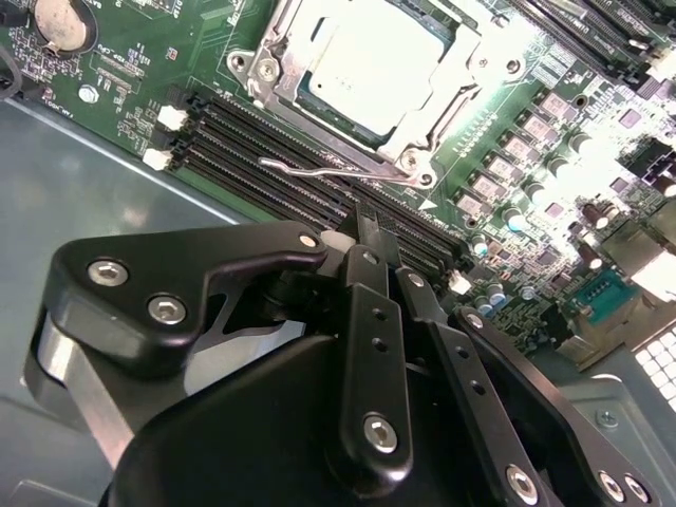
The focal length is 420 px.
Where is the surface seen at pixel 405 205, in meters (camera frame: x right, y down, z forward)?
(0.032, -0.021, 0.198)

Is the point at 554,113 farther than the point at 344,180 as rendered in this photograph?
No

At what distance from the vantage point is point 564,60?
0.525 feet

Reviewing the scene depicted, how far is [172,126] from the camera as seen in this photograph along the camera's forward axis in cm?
16.8

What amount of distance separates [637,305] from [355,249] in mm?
154

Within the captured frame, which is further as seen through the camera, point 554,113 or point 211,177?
point 211,177

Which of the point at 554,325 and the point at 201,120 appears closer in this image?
the point at 201,120

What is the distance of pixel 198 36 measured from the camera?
166 millimetres

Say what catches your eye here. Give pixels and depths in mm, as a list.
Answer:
- cover [438, 100]: 166 mm
- loose lever [327, 171]: 188 mm
- cpu [370, 63]: 159 mm

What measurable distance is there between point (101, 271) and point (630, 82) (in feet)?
0.585

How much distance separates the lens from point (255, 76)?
0.548ft

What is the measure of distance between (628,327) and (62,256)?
8.76 inches

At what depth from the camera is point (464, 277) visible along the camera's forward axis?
197mm

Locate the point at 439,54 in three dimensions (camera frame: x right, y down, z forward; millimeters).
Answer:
(39, -74, 157)

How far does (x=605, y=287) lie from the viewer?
0.671 feet

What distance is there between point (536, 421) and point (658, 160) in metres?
0.135

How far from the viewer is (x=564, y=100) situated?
16.2 cm

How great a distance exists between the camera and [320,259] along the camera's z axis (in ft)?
0.373
